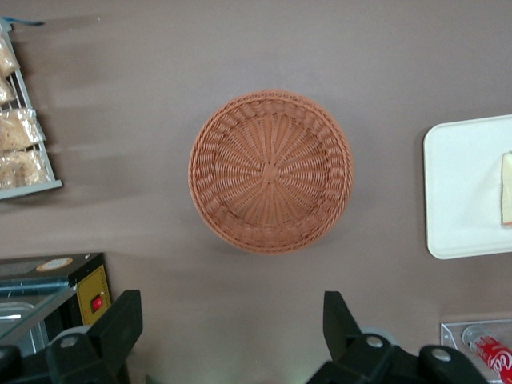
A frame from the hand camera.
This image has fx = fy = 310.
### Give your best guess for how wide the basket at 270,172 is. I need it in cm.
29.3 cm

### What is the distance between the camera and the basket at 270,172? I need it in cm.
59.3 cm

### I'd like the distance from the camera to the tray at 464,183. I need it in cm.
59.4 cm

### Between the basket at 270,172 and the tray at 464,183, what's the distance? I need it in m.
0.375 m

